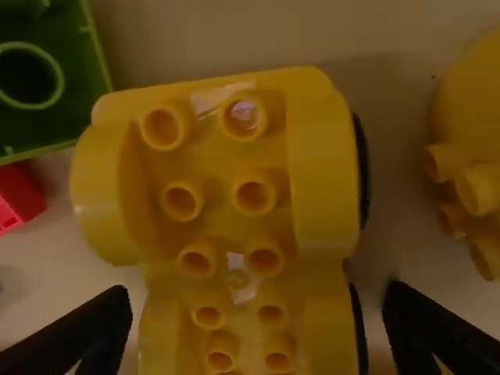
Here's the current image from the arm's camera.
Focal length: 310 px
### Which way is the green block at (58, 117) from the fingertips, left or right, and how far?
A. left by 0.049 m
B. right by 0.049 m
A

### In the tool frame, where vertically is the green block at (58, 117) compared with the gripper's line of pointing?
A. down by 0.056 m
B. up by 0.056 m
B

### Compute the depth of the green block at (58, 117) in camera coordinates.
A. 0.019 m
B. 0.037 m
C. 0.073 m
C

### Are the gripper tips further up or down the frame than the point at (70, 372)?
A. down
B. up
B

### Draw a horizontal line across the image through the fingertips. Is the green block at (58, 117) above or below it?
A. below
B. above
B

